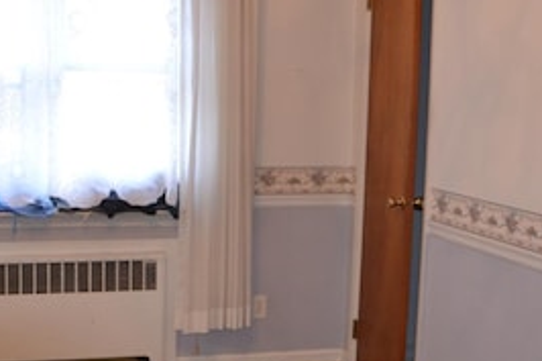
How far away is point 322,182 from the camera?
16.0 ft

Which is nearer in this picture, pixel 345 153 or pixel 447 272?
pixel 447 272

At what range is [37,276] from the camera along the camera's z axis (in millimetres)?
4452

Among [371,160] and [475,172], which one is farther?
[371,160]

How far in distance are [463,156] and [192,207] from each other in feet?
4.27

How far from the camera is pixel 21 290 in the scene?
14.5ft

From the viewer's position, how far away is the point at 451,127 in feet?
13.4

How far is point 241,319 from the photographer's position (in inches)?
185

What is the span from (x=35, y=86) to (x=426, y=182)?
1.81 meters

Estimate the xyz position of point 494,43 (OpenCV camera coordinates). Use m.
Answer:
(0.86, -0.53, 3.80)

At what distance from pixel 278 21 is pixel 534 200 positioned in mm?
1719

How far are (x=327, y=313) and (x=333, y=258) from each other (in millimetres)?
293

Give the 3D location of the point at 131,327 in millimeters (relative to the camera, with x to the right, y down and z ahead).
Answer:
(-683, 717, 4613)

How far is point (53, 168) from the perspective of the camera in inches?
172

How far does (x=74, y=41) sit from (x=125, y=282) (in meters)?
1.18

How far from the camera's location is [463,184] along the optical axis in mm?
4003

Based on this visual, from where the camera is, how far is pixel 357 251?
16.1 ft

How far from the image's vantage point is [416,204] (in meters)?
4.40

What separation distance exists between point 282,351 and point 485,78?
1877 millimetres

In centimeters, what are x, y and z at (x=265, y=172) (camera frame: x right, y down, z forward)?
(-3, -4, 479)
